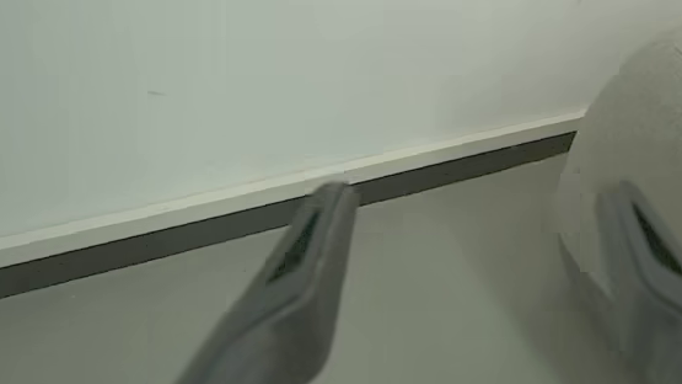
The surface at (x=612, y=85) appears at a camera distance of 490 mm.
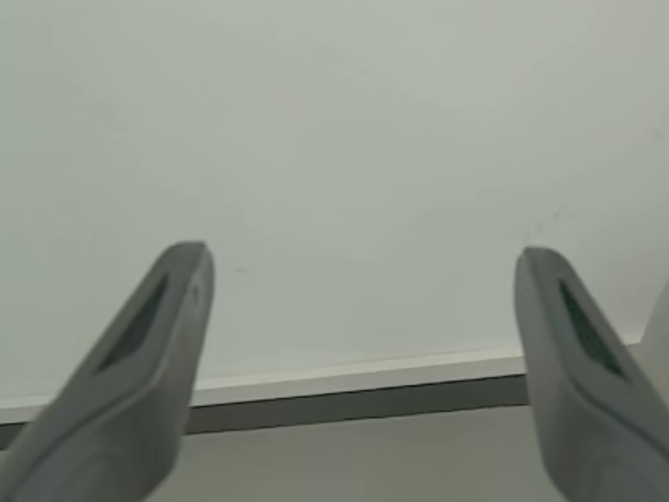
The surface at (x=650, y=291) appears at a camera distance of 700 mm.
